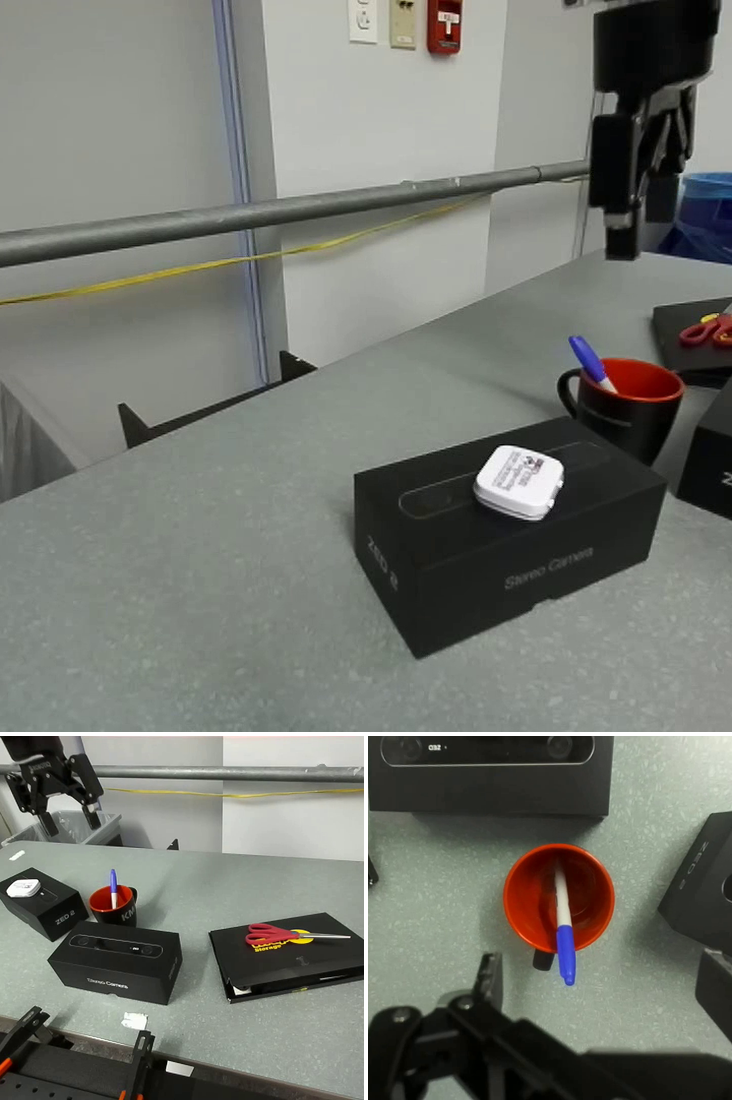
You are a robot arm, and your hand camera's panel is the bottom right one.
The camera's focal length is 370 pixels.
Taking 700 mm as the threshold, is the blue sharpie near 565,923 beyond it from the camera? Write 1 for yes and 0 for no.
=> 0
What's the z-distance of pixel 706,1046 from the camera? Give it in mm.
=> 399 mm
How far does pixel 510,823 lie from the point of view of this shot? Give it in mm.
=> 370 mm
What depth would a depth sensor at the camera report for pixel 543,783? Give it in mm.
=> 274 mm
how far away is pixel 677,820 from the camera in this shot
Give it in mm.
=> 349 mm
